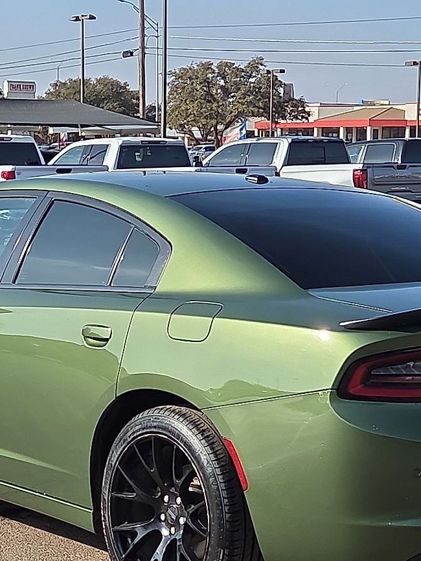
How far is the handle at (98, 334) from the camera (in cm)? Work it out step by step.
Endpoints: (81, 334), (112, 334)
True size ≈ 10.7 cm
Apparent size = 112 − 81 = 31 px
Focal length ≈ 1560 px
Distance from the camera = focal length × true size ÷ apparent size = 1560 × 10.7 ÷ 31 = 538.5 cm
